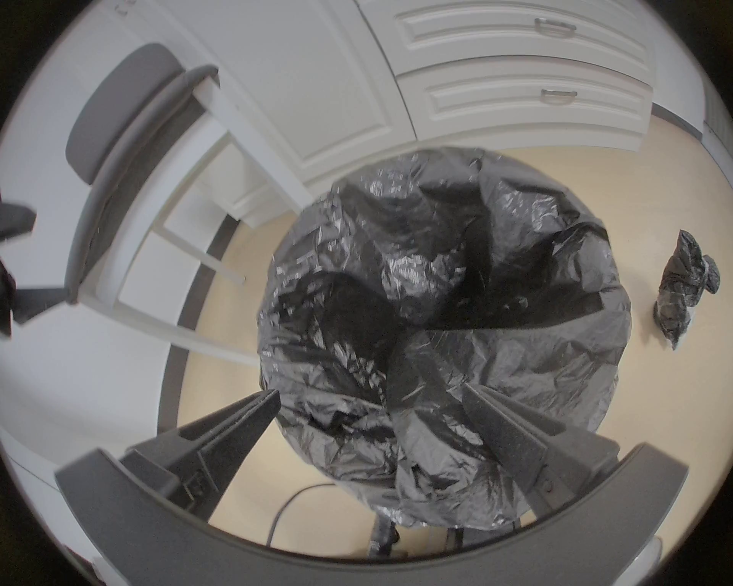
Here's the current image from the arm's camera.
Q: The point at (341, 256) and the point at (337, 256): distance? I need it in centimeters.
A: 0.3 centimeters
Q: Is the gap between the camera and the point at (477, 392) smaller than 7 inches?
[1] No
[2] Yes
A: 2
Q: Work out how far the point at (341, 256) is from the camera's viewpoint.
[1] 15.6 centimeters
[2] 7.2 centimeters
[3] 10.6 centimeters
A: 1
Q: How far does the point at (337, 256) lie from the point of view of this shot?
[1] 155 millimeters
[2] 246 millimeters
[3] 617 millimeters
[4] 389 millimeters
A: 1
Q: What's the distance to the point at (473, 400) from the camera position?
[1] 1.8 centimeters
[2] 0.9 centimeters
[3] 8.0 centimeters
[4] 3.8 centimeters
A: 3
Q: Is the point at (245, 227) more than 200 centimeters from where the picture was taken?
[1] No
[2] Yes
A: 1
